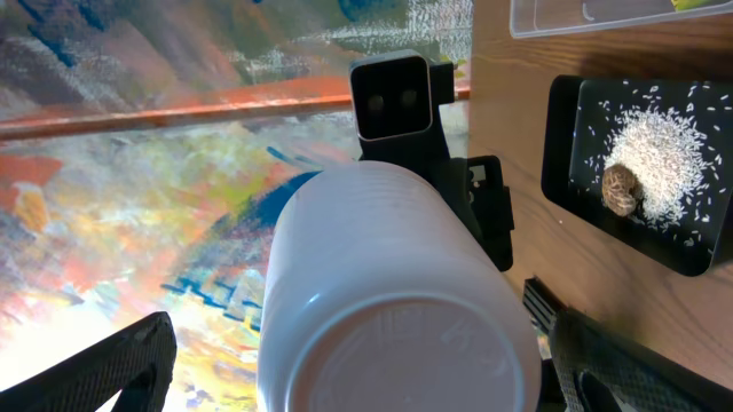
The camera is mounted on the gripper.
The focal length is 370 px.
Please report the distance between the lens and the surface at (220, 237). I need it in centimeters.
Approx. 101.9 cm
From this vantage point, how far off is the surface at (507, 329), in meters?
Approx. 0.069 m
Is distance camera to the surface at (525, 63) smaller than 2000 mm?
Yes
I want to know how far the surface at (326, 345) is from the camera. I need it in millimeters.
Approx. 66 mm
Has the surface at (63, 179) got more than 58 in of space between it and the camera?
No
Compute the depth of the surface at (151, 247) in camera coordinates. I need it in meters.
Approx. 1.004 m
